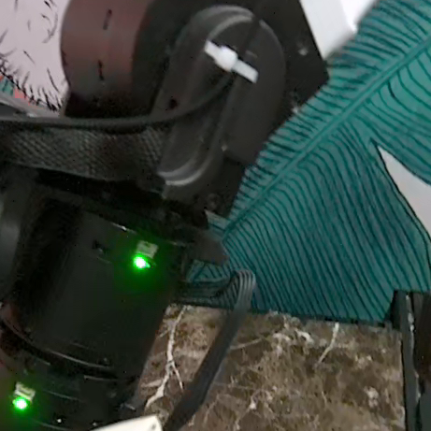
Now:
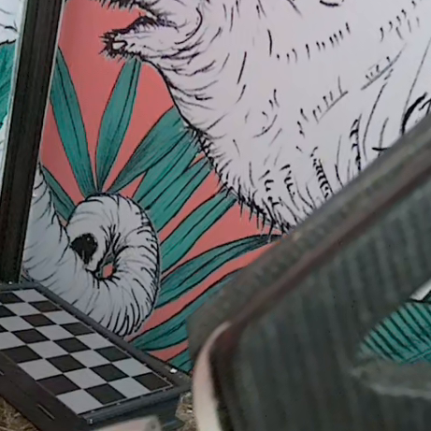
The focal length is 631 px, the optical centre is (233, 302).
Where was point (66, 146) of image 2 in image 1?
out of view
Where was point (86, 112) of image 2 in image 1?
out of view
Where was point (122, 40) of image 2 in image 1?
out of view
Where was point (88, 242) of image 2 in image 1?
out of view
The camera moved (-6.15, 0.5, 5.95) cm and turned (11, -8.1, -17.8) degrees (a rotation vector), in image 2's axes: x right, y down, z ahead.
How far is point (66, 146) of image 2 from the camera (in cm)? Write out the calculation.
Same point in image 1: out of view, so can't triangulate
Estimated depth ≈ 81.9 cm
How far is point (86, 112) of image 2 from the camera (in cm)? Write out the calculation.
Same point in image 1: out of view, so can't triangulate
Estimated depth ≈ 79.7 cm
